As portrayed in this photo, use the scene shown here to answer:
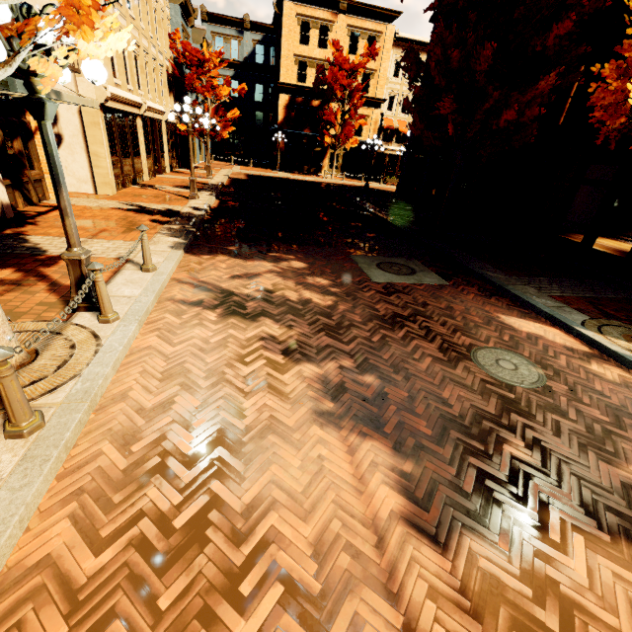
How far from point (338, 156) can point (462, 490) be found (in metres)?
38.5

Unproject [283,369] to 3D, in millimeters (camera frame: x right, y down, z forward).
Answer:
(-424, 712, 4180)

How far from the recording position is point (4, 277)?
5344 mm

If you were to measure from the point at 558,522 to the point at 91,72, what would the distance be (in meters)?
6.42

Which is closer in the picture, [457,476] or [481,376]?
[457,476]

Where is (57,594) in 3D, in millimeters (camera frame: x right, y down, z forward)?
(-1604, 1733, 1963)

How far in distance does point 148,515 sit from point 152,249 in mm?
6354

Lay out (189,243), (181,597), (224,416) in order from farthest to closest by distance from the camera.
(189,243), (224,416), (181,597)

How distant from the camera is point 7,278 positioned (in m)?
5.33

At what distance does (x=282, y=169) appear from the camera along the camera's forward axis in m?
35.3

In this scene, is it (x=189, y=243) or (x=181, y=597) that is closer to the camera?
(x=181, y=597)

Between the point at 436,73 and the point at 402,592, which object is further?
the point at 436,73

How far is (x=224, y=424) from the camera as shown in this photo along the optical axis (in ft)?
10.8

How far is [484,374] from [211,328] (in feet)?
13.5

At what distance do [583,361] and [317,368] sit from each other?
4.52 metres

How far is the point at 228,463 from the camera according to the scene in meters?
2.89

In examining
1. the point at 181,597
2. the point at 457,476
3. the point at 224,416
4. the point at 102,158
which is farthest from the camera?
the point at 102,158

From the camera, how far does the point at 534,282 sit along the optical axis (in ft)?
27.5

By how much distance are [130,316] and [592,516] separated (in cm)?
577

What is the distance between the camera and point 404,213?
1667cm

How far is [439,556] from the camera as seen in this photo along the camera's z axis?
7.86ft

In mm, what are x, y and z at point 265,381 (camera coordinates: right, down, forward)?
(-633, 817, 3934)

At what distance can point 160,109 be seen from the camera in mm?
18422
